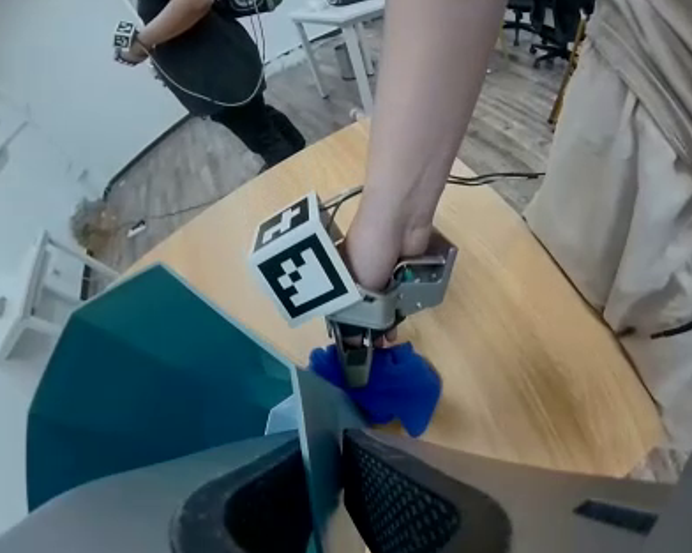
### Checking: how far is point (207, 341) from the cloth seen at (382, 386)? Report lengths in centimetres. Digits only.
19.1

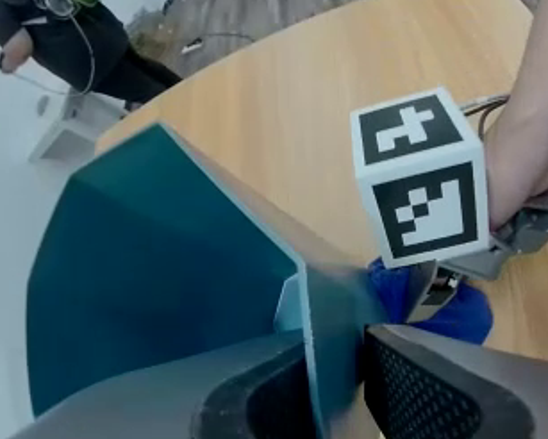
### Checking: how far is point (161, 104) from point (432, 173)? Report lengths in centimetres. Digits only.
76.5

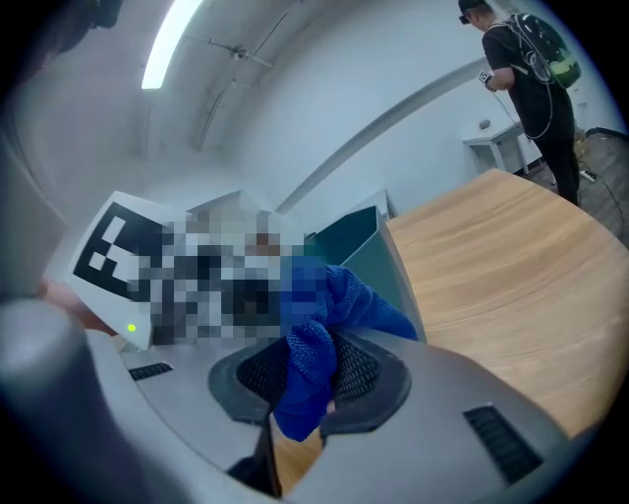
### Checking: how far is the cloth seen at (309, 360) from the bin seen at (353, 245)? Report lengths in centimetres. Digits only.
22.2

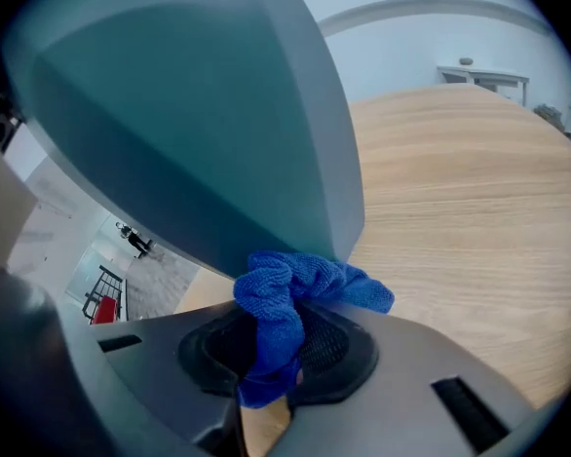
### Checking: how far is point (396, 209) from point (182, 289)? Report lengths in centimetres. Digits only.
236.6

